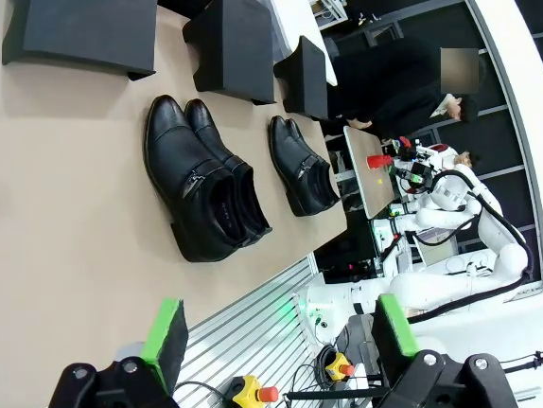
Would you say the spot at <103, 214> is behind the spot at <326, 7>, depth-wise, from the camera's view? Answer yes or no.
No.
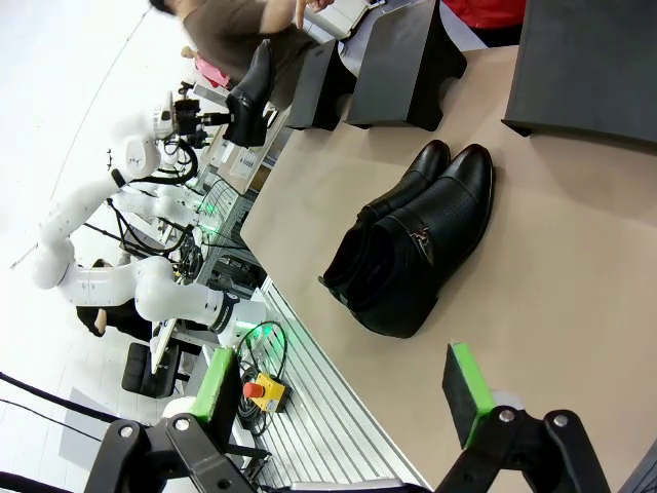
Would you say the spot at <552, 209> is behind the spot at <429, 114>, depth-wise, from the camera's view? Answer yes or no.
No.
